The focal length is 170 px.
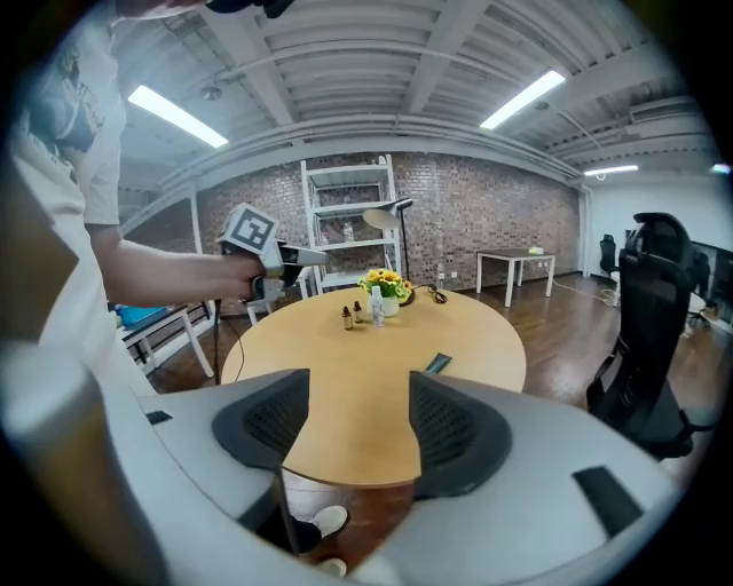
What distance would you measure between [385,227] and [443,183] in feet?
8.091

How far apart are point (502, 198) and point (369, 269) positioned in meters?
2.794

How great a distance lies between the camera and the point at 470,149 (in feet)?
7.152

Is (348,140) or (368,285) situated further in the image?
(348,140)

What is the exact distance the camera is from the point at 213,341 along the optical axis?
194.5 centimetres

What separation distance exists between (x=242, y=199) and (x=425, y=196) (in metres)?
2.905

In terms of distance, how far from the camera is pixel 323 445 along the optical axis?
0.215m

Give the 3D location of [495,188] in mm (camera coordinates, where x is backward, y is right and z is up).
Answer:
(-2378, 2375, 1778)

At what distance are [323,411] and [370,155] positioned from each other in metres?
2.968

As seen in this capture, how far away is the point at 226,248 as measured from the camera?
0.235 m

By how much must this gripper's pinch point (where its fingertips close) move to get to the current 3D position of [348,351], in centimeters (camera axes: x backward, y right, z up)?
(-36.2, -3.2, -13.0)

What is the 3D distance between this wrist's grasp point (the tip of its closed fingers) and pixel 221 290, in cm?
25.2

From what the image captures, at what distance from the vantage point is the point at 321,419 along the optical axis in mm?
266

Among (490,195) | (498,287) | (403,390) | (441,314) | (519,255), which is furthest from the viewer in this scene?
(498,287)

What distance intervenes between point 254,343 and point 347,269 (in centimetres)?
212.3

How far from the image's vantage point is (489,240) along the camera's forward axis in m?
2.602

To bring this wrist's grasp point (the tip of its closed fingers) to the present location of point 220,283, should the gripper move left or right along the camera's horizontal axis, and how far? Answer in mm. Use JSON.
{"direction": "left", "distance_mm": 213}

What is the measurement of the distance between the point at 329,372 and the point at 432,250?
8.654 ft

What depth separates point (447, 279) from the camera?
2725mm

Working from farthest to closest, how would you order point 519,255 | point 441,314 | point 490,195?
point 490,195 → point 519,255 → point 441,314

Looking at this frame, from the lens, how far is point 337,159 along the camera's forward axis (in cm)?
221.7

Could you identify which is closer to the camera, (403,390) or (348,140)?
(403,390)

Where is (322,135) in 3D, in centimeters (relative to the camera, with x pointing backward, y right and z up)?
(-184.9, -54.3, 205.5)

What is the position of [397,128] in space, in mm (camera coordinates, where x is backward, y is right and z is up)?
(-1869, 492, 2214)

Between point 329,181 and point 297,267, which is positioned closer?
point 297,267

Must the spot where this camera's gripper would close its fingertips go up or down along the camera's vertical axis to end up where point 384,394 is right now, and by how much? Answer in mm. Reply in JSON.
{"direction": "down", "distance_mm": 164}

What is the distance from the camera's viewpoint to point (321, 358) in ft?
1.465
